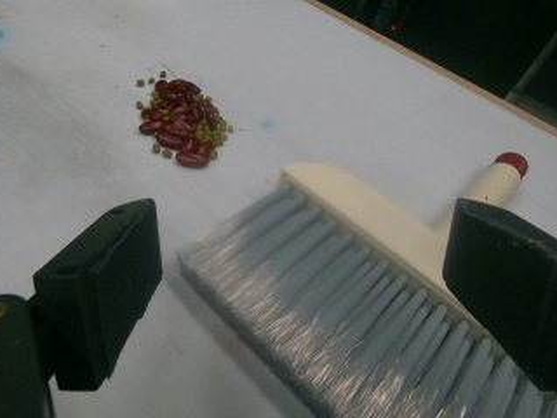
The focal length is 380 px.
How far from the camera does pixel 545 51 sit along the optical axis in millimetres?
1353

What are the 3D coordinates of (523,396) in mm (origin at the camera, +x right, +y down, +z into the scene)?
(89, 68, 138)

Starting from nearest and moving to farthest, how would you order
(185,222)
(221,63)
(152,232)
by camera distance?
1. (152,232)
2. (185,222)
3. (221,63)

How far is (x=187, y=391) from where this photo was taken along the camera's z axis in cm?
12.5

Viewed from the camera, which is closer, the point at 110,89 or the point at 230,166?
the point at 230,166

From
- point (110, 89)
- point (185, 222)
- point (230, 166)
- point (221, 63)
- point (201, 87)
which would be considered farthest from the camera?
point (221, 63)

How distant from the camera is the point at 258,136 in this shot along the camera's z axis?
0.242 metres

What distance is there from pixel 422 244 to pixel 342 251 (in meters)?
0.036

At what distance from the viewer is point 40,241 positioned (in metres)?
0.149

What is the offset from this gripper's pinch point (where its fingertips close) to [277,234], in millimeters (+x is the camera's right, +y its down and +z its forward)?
(-7, 5, 53)

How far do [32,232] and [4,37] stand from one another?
18.1 centimetres

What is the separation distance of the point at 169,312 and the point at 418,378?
94 mm

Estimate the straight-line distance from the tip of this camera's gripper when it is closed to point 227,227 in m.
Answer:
0.058

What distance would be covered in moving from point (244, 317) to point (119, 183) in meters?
0.094

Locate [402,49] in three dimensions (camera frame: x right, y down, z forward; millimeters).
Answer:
(172, -220, 522)

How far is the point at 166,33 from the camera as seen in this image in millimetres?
318

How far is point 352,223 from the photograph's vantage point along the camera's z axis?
0.171m

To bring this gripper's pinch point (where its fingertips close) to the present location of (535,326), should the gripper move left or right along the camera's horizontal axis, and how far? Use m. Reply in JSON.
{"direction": "right", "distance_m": 0.041}

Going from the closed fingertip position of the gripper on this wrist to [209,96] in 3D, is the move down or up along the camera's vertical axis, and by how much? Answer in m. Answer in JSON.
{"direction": "up", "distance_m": 0.082}

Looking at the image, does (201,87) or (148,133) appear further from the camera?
(201,87)

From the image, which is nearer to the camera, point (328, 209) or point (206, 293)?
point (206, 293)

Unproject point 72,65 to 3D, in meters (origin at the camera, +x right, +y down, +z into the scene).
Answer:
(-0.137, -0.095, 0.247)

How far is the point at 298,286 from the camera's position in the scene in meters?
0.149

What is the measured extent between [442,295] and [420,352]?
1.06 inches

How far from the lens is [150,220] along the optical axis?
9.2cm

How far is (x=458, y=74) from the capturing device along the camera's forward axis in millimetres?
1653

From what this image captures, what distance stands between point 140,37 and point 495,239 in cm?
30.6
